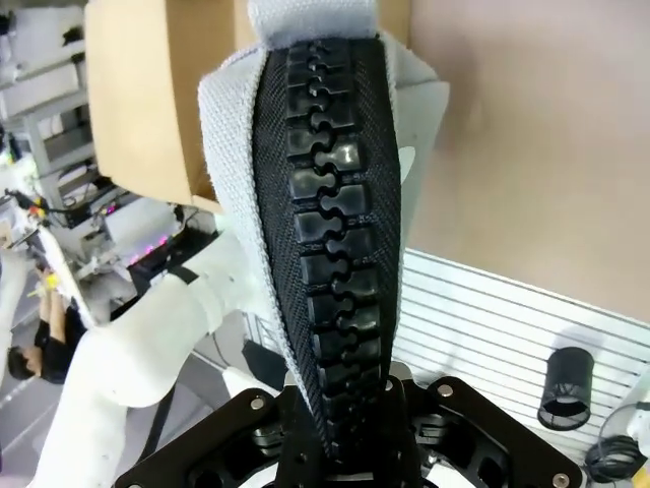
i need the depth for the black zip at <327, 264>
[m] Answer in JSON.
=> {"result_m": 0.07}
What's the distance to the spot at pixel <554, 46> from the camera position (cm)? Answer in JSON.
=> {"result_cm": 19}
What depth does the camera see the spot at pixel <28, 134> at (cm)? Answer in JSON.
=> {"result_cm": 126}
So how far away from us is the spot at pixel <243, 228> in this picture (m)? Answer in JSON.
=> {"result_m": 0.07}
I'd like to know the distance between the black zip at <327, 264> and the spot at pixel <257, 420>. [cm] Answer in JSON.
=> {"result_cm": 5}
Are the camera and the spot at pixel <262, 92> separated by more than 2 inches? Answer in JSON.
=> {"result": true}
